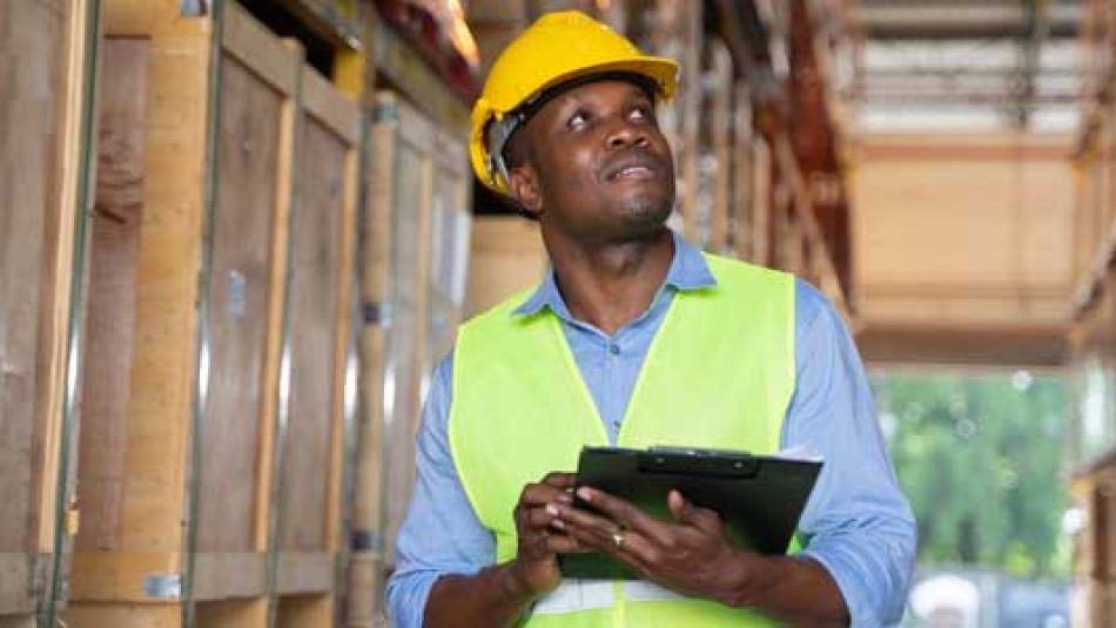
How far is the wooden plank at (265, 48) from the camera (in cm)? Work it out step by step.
Edge pixels: (228, 1), (292, 94)
True size ≈ 33.4 cm
Apparent size = √((292 - 228)² + (94 - 1)²) = 113 px
Focal length ≈ 2200 px
Depth = focal length × true size / apparent size = 2200 × 33.4 / 113 = 650.3 cm
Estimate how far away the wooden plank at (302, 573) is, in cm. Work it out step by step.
Edge pixels: (278, 573), (333, 573)
True size ≈ 18.3 cm
Apparent size = 333 - 278 = 55 px
Depth = focal length × true size / apparent size = 2200 × 18.3 / 55 = 732.0 cm
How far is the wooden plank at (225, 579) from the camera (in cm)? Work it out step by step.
Edge pixels: (195, 576), (264, 576)
True size ≈ 20.1 cm
Apparent size = 264 - 195 = 69 px
Depth = focal length × true size / apparent size = 2200 × 20.1 / 69 = 640.9 cm
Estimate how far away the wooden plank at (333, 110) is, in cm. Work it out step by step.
Edge pixels: (305, 67), (355, 143)
True size ≈ 31.4 cm
Apparent size = √((355 - 305)² + (143 - 67)²) = 91 px
Depth = focal length × true size / apparent size = 2200 × 31.4 / 91 = 759.1 cm
